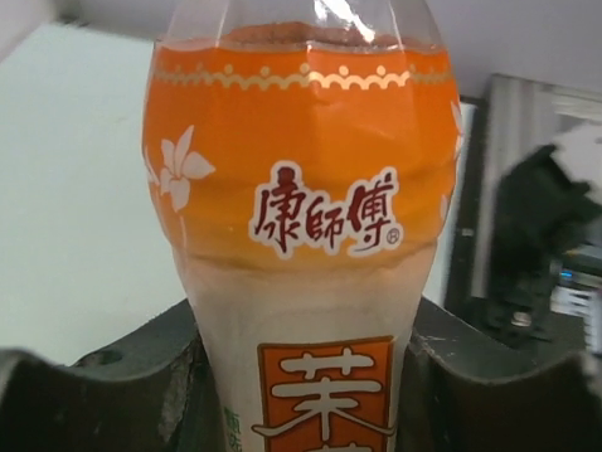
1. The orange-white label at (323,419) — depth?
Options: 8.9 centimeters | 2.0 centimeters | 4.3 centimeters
8.9 centimeters
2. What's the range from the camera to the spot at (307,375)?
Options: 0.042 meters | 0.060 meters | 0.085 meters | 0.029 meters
0.085 meters
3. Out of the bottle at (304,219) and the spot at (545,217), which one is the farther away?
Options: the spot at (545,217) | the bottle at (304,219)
the spot at (545,217)
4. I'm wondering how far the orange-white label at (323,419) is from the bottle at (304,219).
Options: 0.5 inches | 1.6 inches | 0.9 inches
1.6 inches
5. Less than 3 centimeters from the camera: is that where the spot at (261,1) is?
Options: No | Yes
No
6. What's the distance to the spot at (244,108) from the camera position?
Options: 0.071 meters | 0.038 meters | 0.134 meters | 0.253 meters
0.071 meters
